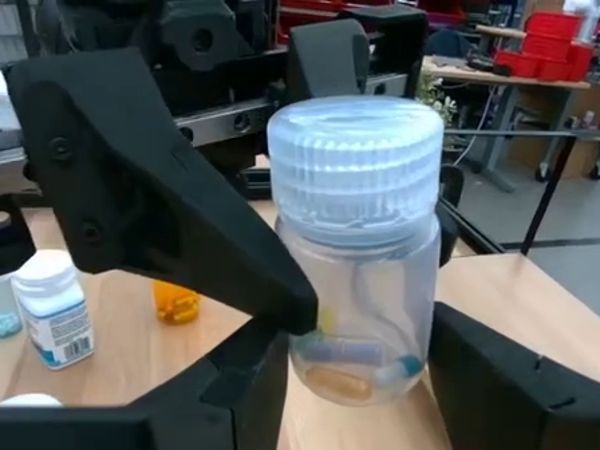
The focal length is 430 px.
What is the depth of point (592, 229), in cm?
256.5
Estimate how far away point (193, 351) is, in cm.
36.4
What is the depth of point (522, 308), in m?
0.386
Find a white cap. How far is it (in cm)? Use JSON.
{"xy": [356, 142], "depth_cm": 7.4}
